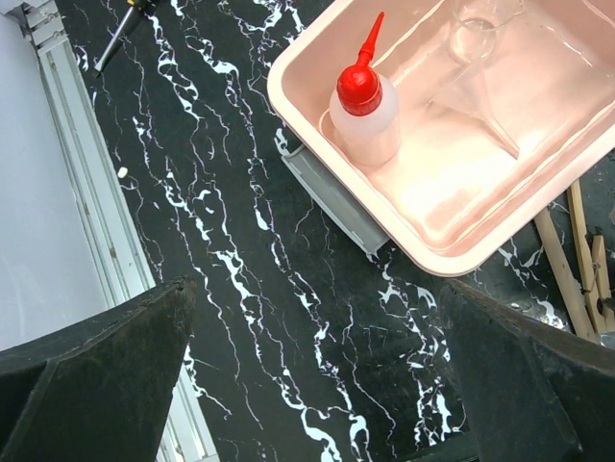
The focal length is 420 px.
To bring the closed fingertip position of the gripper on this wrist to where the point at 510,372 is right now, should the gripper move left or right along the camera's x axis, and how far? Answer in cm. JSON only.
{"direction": "right", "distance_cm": 4.4}

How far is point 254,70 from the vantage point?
0.484 meters

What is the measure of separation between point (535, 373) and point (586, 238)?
0.379 m

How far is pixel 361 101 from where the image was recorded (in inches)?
12.26

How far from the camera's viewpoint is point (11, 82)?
1.840 ft

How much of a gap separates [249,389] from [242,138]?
281mm

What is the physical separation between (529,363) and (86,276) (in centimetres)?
56.8

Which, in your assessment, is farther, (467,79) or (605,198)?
(467,79)

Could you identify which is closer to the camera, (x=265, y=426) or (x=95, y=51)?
(x=265, y=426)

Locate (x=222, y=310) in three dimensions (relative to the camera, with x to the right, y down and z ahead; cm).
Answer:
(-9.5, 8.9, 47.0)

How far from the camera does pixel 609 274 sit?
1.241 feet

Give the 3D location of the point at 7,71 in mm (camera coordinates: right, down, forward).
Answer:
(-400, -212, 564)

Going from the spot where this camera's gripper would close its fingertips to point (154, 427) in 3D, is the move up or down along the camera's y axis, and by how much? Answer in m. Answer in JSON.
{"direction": "down", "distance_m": 0.036}

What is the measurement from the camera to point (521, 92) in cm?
41.2

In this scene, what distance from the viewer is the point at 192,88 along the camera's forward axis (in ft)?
1.645

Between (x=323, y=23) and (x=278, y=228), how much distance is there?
0.217 meters

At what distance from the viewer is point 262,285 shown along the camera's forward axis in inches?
18.14

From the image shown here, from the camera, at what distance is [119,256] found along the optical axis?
53.2cm

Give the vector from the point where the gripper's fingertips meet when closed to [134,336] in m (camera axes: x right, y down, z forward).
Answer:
(-0.046, 0.007, -0.046)

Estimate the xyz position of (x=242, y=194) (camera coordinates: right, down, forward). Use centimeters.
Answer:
(-7.3, -4.1, 47.5)

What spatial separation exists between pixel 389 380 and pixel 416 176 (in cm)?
21.1

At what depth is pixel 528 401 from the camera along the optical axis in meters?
0.085

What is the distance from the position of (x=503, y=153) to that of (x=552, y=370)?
0.381m

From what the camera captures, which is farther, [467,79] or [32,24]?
[32,24]

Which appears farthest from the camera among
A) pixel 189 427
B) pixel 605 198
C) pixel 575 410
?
pixel 189 427

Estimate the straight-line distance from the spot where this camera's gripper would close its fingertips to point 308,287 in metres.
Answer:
0.302

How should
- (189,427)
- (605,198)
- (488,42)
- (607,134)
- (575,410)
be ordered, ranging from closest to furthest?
1. (575,410)
2. (607,134)
3. (605,198)
4. (488,42)
5. (189,427)
